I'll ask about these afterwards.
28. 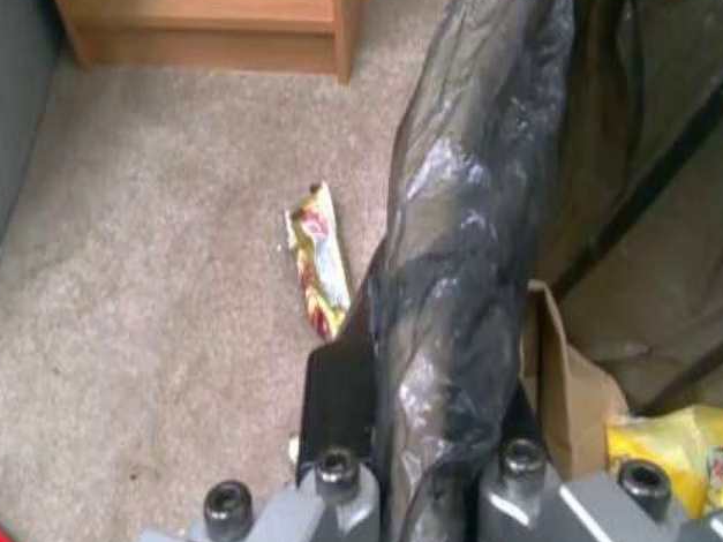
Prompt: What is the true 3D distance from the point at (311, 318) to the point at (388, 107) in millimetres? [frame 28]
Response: 274

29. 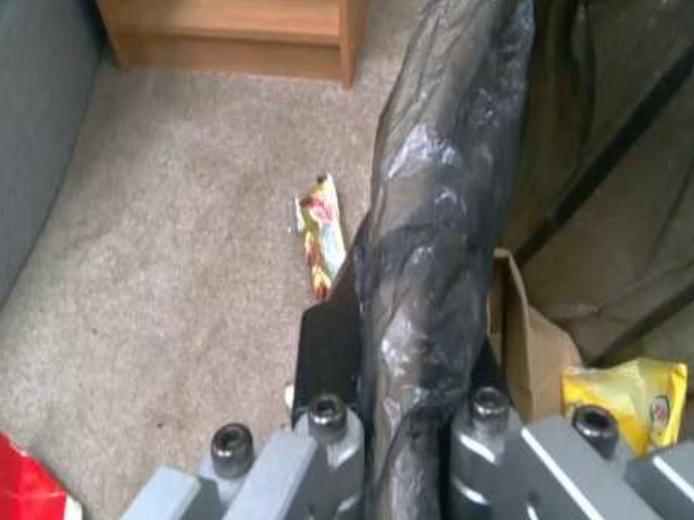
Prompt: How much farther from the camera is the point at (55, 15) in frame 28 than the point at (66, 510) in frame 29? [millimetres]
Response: 296

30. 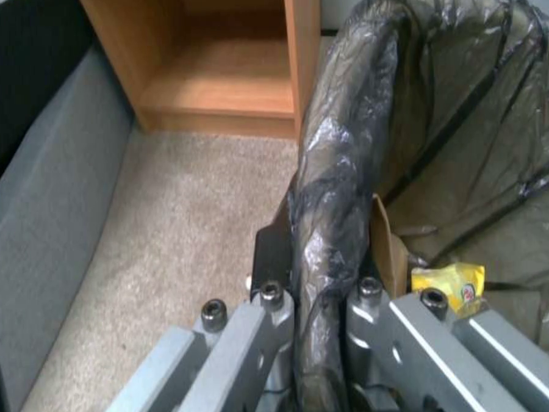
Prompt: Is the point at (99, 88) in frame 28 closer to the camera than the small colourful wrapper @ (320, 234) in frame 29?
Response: No

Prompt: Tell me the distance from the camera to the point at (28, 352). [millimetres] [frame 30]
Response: 502

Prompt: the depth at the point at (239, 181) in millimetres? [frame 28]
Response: 724

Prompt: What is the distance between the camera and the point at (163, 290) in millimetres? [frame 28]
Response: 651

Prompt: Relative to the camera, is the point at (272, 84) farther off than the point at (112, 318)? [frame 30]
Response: Yes

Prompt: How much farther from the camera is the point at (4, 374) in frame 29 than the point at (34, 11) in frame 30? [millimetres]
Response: 106

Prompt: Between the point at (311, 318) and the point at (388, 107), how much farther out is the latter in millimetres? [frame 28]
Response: 168

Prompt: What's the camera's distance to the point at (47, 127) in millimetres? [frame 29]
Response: 697

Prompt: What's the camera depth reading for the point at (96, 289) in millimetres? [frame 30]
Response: 594

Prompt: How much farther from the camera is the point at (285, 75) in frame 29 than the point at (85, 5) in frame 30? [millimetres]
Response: 259

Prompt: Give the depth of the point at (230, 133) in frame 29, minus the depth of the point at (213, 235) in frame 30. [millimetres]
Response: 160

